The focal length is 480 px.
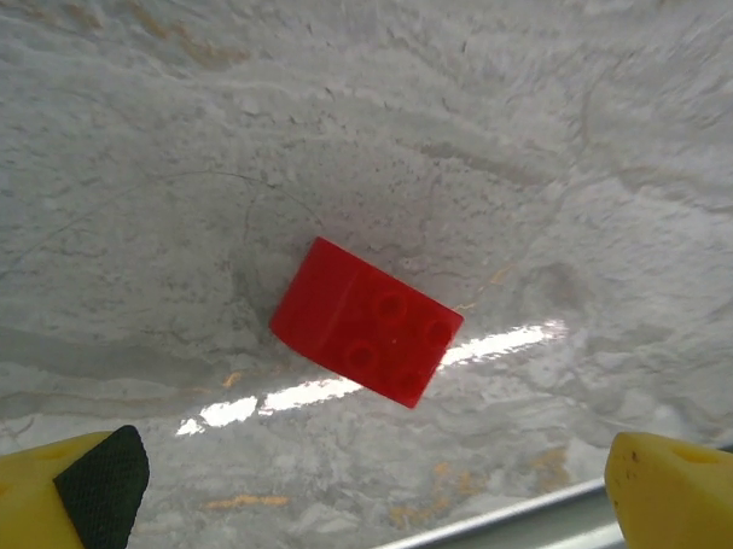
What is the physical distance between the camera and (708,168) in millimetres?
172

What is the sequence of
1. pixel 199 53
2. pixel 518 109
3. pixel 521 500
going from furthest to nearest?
pixel 521 500, pixel 518 109, pixel 199 53

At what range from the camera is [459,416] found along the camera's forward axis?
0.165 meters

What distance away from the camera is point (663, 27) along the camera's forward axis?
161mm

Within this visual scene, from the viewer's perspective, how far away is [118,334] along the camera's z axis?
0.452 feet

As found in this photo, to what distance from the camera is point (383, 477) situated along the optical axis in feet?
0.531

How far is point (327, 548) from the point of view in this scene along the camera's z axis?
16.1cm

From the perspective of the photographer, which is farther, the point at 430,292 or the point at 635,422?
the point at 635,422

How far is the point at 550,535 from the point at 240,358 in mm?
134

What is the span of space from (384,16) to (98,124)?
88mm

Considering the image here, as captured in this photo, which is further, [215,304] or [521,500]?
[521,500]

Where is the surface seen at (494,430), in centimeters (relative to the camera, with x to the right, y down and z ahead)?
(4.6, 5.6, 16.8)

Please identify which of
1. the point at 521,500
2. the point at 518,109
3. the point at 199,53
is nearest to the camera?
the point at 199,53

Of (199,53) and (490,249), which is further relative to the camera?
(490,249)

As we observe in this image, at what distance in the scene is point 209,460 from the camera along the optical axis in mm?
148

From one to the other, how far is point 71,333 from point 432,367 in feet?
0.344

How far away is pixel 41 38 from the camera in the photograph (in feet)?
0.406

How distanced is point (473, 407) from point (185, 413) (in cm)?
9.6

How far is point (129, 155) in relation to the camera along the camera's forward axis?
0.433ft

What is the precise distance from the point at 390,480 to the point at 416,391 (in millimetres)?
44

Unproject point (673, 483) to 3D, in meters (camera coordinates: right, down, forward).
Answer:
(0.048, 0.033, 0.073)

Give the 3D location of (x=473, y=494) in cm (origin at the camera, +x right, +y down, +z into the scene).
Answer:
(3.9, 8.0, 17.0)

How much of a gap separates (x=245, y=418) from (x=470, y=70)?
0.130 meters
